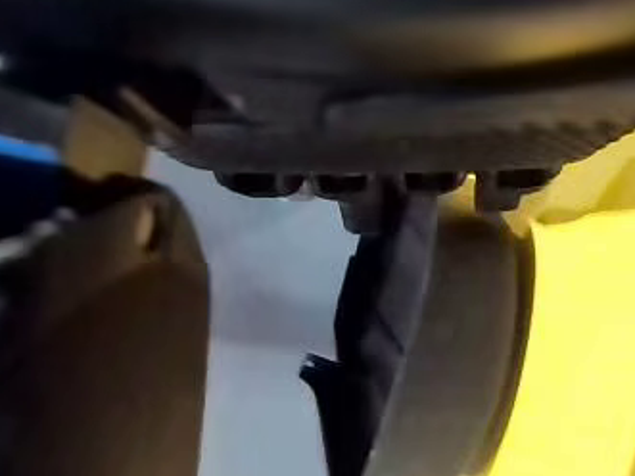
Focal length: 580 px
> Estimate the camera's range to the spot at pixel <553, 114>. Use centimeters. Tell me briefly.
Seen from the camera, the spot at pixel <553, 114> lies at a depth of 6.2 centimeters.
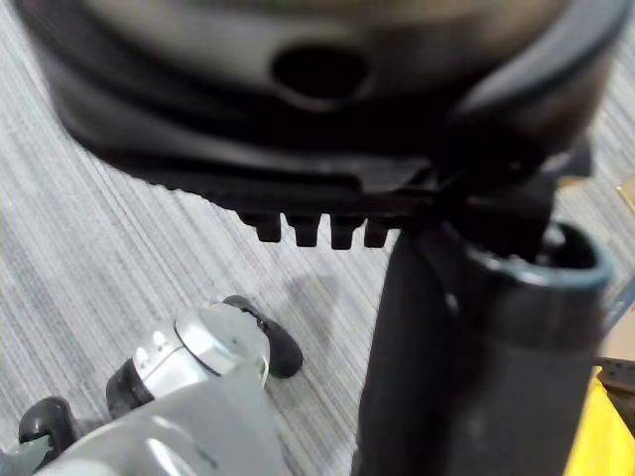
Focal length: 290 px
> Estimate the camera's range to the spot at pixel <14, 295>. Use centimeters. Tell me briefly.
Seen from the camera, the spot at pixel <14, 295> lies at a depth of 51.7 centimeters.
